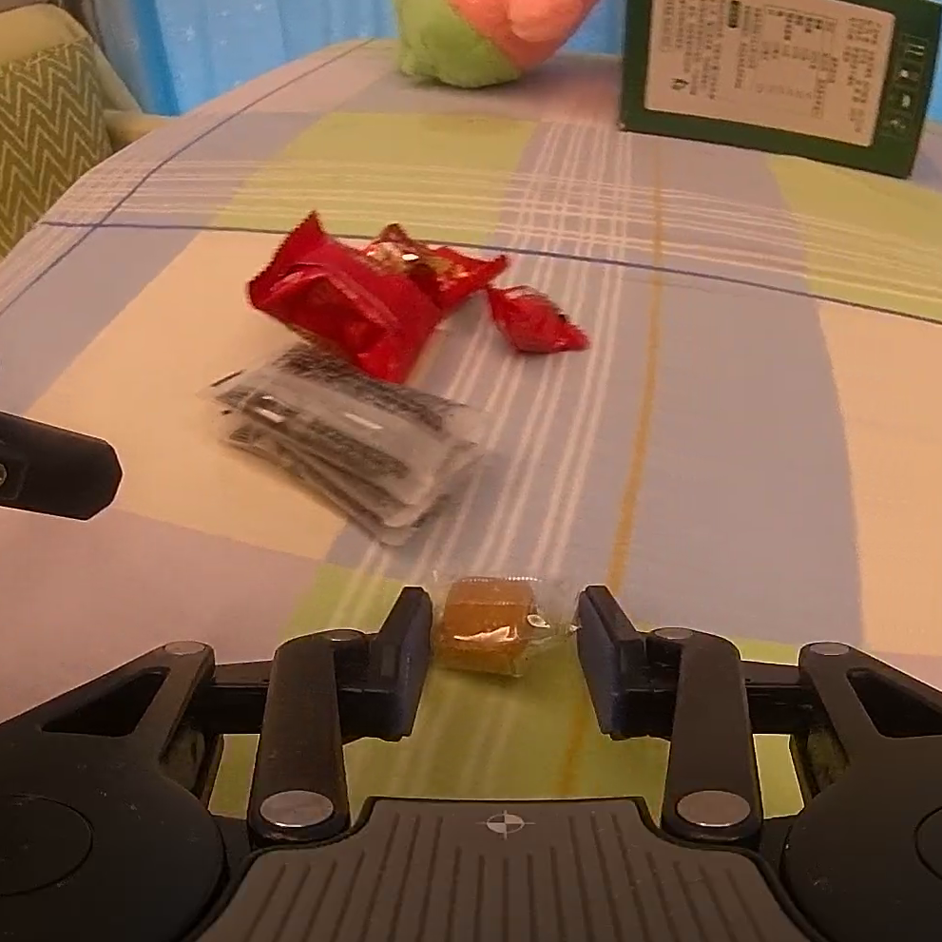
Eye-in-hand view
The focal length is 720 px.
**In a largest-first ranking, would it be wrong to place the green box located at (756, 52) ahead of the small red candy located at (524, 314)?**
no

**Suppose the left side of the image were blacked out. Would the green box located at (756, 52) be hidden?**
no

